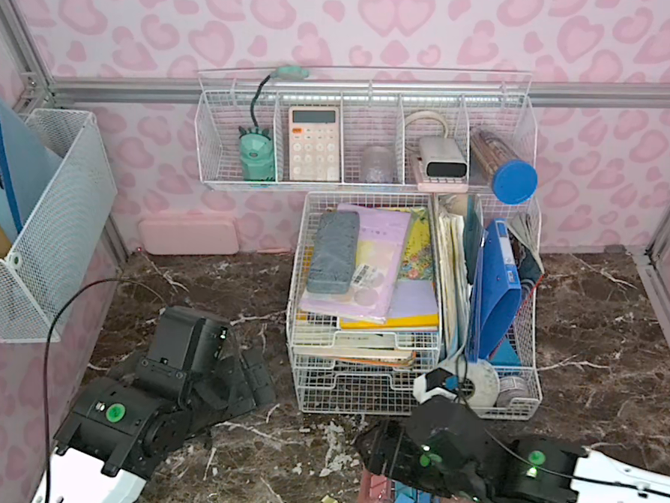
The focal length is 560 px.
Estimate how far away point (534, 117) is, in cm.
99.9
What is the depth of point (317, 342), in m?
0.831
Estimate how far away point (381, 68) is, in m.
0.957
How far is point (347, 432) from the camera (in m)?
0.958
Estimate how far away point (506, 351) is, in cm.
104.4
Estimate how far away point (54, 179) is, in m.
0.792
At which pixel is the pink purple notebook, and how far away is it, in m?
(384, 233), 0.953 m
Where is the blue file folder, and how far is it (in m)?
(496, 283), 0.914 m
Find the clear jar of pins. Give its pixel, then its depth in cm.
(510, 389), 94.8 cm
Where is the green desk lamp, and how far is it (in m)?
(256, 145), 0.927 m
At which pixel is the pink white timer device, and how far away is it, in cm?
(444, 169), 90.6 cm
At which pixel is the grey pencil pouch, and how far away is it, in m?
(336, 246), 0.896 m
